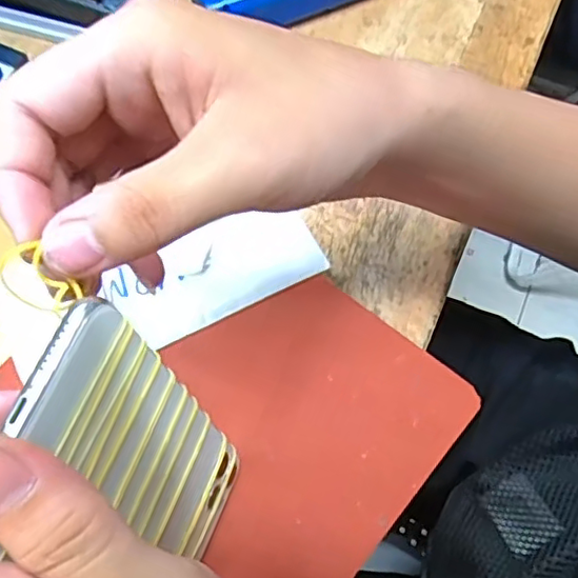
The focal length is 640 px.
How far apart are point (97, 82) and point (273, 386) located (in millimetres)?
175

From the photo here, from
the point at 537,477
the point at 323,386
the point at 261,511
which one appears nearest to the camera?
the point at 261,511

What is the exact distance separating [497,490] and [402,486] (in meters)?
0.106

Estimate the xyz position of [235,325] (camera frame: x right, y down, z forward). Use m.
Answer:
(-0.028, 0.020, 0.333)

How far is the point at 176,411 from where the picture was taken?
22.4 cm

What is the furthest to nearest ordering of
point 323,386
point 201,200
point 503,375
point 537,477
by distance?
point 503,375 → point 537,477 → point 323,386 → point 201,200

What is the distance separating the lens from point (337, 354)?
0.329m

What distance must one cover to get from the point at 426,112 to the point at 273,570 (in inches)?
7.88

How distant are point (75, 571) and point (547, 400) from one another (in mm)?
347

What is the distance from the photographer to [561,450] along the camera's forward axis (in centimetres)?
36.8

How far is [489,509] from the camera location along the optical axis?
1.205 feet

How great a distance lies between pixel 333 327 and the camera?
0.336 metres

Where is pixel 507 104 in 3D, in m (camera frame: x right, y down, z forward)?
(0.085, -0.071, 0.258)

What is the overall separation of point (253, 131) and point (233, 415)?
164 mm

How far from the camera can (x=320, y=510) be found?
0.964ft

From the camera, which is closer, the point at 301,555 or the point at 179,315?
the point at 301,555

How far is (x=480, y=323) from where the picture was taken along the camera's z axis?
1.495 feet

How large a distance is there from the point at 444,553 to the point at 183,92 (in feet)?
0.983

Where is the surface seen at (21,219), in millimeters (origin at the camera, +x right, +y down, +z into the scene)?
(-76, -19, 185)

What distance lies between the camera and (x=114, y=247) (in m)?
0.187

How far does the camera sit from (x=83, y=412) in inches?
6.85

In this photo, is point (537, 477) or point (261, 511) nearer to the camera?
point (261, 511)
